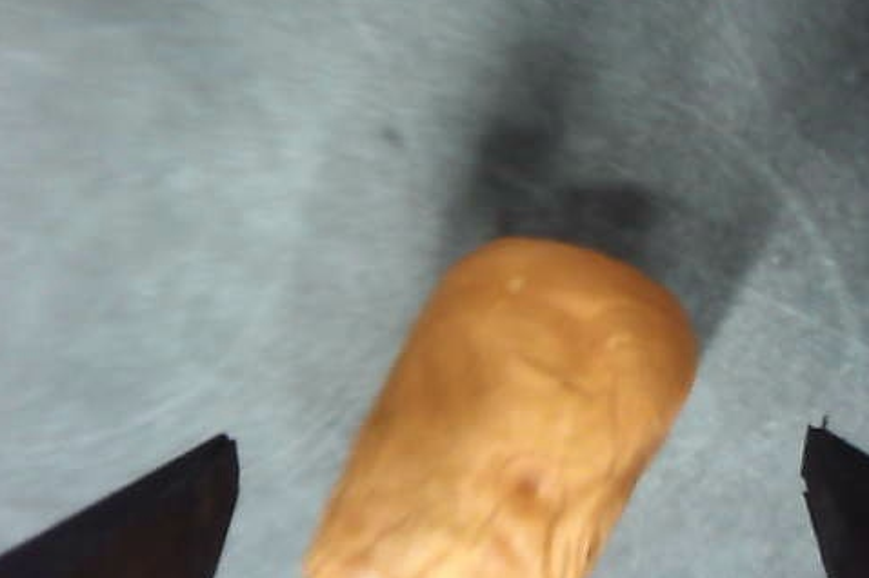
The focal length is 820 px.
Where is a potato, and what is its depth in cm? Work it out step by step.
Pixel: (502, 457)
Endpoints: (370, 410), (608, 536)
Apparent size = sqrt((608 - 370)^2 + (536 - 410)^2) = 269 px
Physical size: about 4.3 cm
Depth = focal length * physical size / apparent size = 820 * 4.3 / 269 = 13.1 cm
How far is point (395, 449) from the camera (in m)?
0.129
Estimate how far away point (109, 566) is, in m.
0.090
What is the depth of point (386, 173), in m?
0.167
